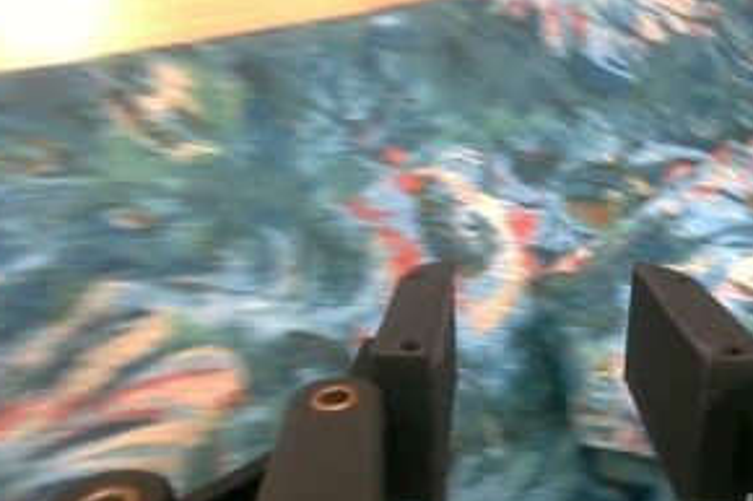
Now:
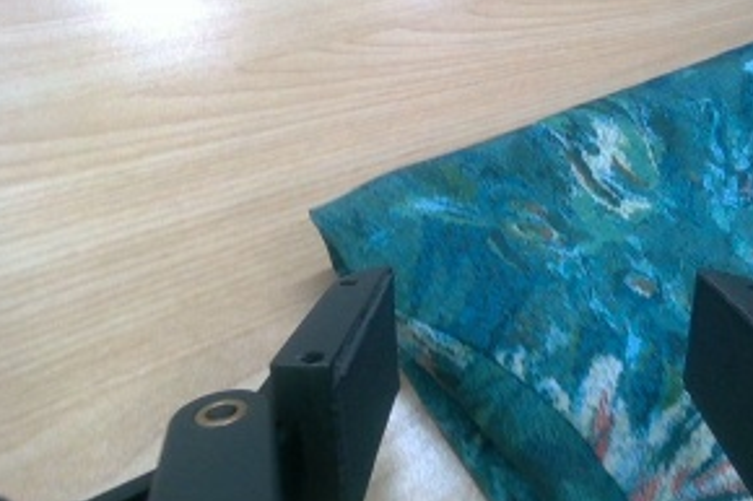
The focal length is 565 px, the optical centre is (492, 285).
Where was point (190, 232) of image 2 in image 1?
out of view
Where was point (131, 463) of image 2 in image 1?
out of view
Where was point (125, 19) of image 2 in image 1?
out of view
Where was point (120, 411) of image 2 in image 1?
out of view
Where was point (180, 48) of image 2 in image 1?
out of view
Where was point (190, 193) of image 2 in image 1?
out of view
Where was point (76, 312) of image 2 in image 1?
out of view
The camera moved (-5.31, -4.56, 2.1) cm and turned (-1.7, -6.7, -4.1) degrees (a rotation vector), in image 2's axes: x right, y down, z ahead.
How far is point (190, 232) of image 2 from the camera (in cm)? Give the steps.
In image 1: out of view, so can't triangulate
Depth by eye ≈ 14.9 cm
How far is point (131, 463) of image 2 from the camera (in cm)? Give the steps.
In image 1: out of view, so can't triangulate
Depth by eye ≈ 11.6 cm
